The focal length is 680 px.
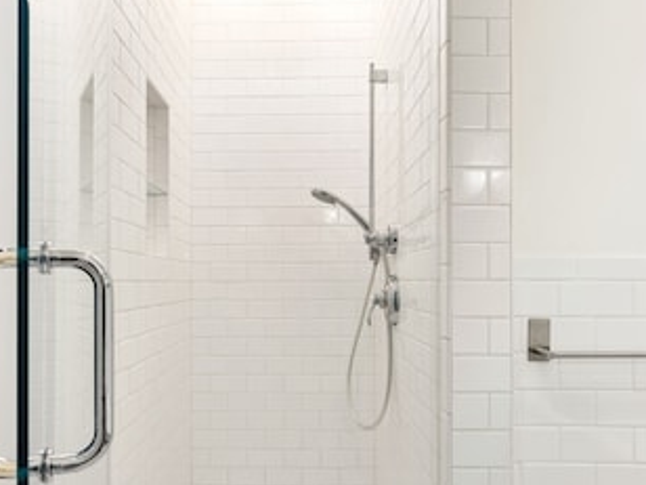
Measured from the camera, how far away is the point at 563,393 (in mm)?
1423

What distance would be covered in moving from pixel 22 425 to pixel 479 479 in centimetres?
95

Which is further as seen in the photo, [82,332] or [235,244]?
[235,244]

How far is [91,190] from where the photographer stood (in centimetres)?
118

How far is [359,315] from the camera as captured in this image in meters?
2.79

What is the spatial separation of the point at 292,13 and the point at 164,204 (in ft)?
3.27

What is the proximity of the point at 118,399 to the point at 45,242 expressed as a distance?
3.01 feet

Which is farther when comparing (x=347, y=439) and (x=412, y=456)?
(x=347, y=439)

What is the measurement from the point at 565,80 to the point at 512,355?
582mm

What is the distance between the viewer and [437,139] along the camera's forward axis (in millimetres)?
1508

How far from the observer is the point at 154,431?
6.85 feet

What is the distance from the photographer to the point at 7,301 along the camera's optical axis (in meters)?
1.23

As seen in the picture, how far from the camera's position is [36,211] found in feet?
2.74

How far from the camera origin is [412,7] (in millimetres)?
1870

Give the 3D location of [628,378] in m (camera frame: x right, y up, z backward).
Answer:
(0.64, -0.29, -1.43)

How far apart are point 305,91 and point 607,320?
1.73 metres

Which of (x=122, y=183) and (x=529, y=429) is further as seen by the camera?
(x=122, y=183)

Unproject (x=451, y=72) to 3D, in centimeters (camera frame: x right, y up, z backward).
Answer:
(26, 34, -142)

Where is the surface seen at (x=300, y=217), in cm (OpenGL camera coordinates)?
(-9, 10, -281)

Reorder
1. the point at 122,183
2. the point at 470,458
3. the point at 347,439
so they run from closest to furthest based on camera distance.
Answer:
the point at 470,458
the point at 122,183
the point at 347,439

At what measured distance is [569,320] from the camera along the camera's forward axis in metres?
1.43

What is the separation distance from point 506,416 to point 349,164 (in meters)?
1.60

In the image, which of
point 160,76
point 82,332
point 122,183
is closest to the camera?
point 82,332
